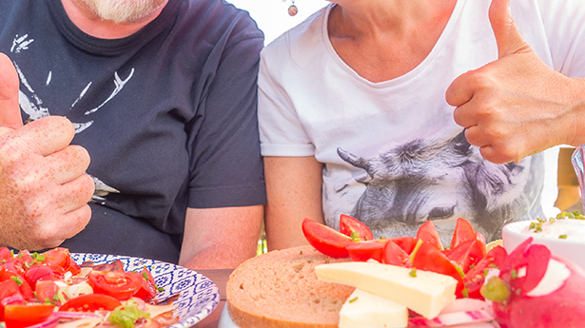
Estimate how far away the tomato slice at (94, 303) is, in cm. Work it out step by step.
Endpoints: (63, 304), (121, 304)
Real span ≈ 2.9 cm
Apparent span = 121 − 63 = 58 px
Focal length ≈ 680 px
Distance = focal length × real span ÷ apparent span = 680 × 2.9 ÷ 58 = 34.0 cm
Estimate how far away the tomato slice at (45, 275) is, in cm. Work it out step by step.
Endpoints: (29, 284), (61, 273)
Real span ≈ 1.8 cm
Apparent span = √((61 − 29)² + (284 − 273)²) = 34 px
Distance = focal length × real span ÷ apparent span = 680 × 1.8 ÷ 34 = 36.0 cm
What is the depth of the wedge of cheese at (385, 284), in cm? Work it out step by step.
Endpoints: (314, 270), (455, 298)
Real span ≈ 6.4 cm
Apparent span = √((455 − 314)² + (298 − 270)²) = 144 px
Distance = focal length × real span ÷ apparent span = 680 × 6.4 ÷ 144 = 30.2 cm
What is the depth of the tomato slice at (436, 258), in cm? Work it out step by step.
Endpoints: (412, 259), (464, 273)
Real span ≈ 2.6 cm
Apparent span = √((464 − 412)² + (273 − 259)²) = 54 px
Distance = focal length × real span ÷ apparent span = 680 × 2.6 ÷ 54 = 32.7 cm
